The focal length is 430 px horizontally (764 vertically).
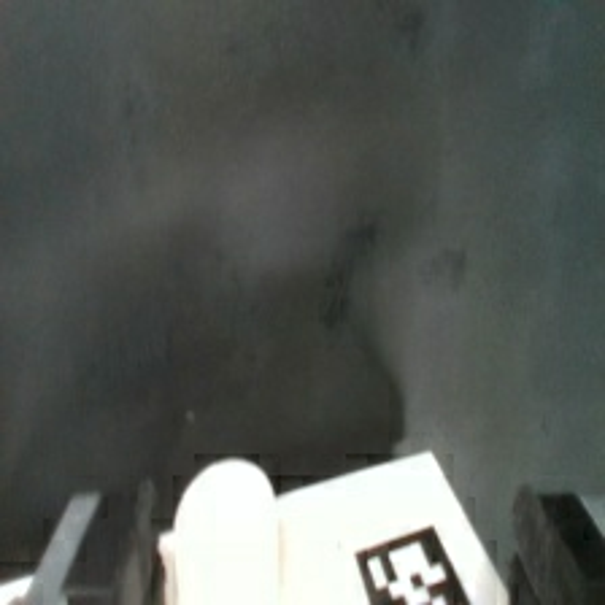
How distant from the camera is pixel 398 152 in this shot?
4.33 inches

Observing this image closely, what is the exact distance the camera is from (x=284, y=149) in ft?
0.34

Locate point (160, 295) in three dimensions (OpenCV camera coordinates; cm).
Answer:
(-3.5, 0.0, 10.2)

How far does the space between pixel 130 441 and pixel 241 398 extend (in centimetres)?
2.7

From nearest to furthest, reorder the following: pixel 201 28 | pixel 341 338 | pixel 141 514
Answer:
pixel 141 514
pixel 201 28
pixel 341 338

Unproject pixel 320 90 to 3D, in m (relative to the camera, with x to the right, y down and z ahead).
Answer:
(0.003, -0.028, 0.103)

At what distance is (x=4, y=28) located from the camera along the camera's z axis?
86mm

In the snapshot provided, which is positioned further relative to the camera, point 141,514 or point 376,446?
point 376,446

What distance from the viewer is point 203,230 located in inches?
4.00

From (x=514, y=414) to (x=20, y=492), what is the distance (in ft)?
0.45

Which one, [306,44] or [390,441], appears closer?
[306,44]

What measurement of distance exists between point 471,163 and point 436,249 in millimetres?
16

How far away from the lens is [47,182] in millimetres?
92

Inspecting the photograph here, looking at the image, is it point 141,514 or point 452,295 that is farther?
point 452,295

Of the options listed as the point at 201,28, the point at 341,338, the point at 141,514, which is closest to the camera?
the point at 141,514

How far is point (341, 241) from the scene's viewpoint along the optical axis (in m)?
0.11

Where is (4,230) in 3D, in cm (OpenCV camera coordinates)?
(-6.5, -0.8, 9.2)

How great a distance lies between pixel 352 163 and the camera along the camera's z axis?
0.11 meters

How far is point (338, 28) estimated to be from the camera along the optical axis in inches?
3.99

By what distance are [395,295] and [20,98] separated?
0.09m

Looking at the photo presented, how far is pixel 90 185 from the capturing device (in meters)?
0.09

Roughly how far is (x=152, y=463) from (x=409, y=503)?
2.62 inches

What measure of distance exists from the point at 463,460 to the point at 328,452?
0.143ft
